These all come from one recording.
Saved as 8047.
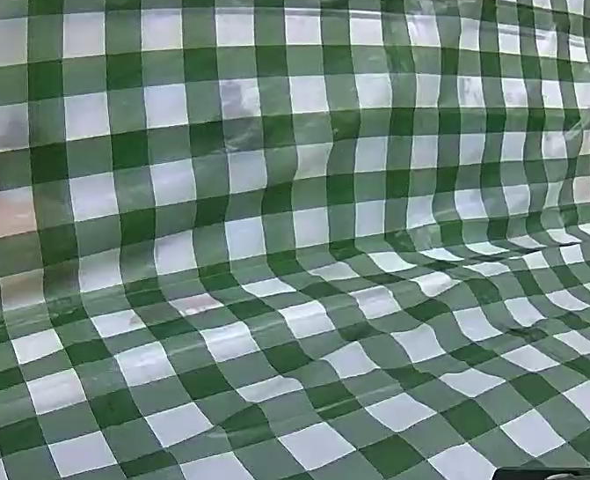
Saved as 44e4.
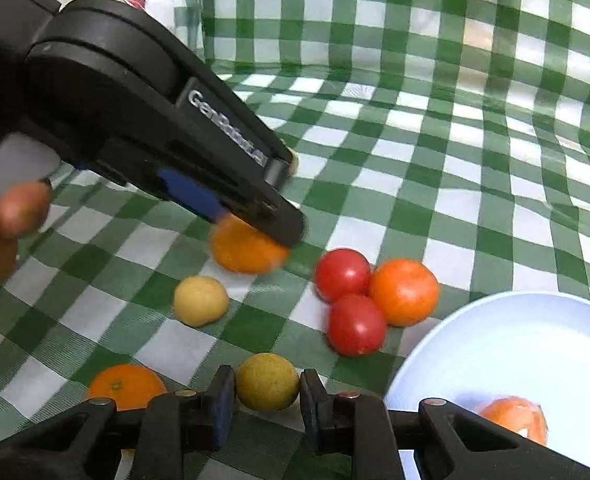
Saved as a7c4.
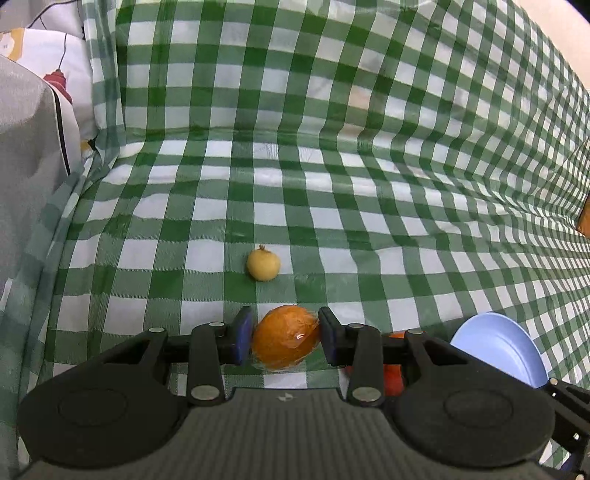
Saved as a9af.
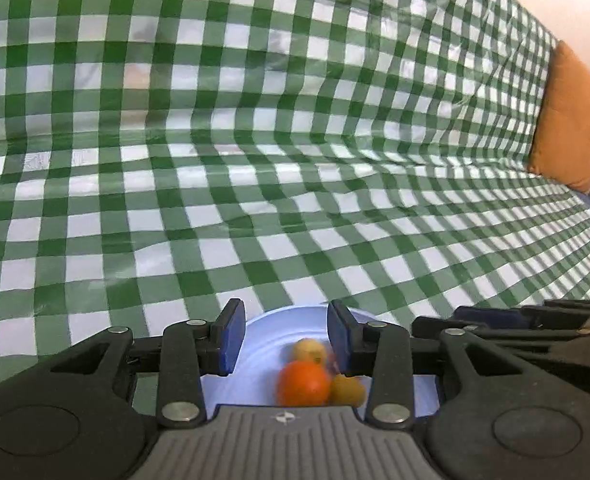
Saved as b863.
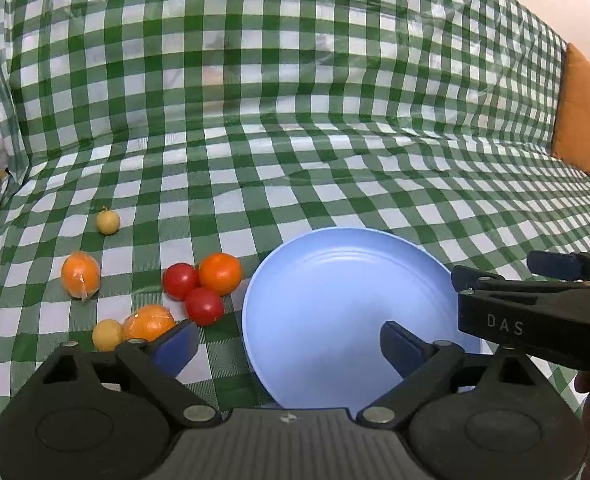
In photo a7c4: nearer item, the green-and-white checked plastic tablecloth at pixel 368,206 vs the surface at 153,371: The surface at 153,371
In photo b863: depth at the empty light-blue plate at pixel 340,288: 0.267 m
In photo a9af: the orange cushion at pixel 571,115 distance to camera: 0.816 m
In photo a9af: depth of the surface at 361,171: 0.499 m
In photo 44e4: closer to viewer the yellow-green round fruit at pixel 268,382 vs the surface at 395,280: The yellow-green round fruit at pixel 268,382
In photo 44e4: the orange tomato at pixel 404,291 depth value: 0.194 m
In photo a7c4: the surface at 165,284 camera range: 0.204 m
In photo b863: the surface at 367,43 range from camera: 0.452 m
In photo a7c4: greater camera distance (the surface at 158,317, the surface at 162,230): The surface at 162,230
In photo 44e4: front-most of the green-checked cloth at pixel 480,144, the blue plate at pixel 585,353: The blue plate
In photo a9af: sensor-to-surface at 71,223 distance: 0.289 m
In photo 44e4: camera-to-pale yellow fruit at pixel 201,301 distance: 0.194 m
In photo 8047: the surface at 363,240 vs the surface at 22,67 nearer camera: The surface at 22,67
